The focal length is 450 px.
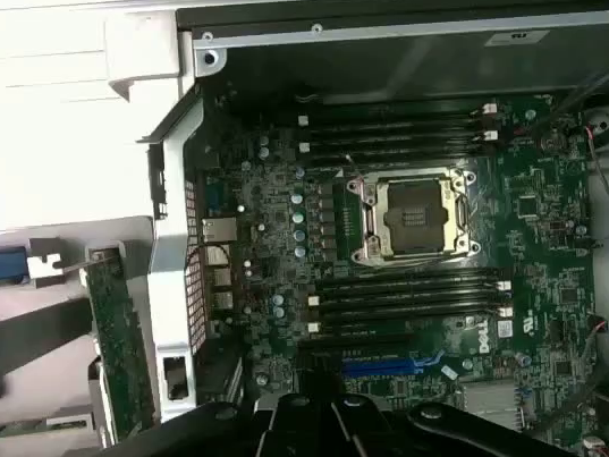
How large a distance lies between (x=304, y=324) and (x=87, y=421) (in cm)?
18.5

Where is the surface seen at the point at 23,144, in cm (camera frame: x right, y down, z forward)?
(-23.4, -7.0, 36.4)

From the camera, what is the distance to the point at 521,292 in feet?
1.182

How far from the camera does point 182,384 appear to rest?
20.2 centimetres

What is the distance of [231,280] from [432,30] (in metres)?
0.223

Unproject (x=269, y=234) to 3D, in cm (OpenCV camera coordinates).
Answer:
(-2.8, 0.5, 35.2)

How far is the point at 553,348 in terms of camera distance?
0.361 meters

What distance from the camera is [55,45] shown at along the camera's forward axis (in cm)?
36.5

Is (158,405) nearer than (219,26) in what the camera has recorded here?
No

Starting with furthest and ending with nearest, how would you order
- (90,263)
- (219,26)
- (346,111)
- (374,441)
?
(346,111) → (90,263) → (219,26) → (374,441)

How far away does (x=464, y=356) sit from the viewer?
1.177 ft

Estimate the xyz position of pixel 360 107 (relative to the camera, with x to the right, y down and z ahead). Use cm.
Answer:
(4.3, -9.5, 35.1)

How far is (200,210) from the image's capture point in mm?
321

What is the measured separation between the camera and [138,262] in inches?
13.99

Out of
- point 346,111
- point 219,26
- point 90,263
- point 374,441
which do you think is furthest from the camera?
point 346,111

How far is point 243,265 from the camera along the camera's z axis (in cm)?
34.8

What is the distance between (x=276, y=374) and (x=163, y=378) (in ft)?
0.540

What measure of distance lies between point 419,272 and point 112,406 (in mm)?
242

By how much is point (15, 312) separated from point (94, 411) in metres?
0.110

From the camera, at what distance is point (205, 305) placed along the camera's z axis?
31.8 cm

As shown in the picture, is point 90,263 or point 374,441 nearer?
point 374,441

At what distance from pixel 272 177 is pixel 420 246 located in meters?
0.128
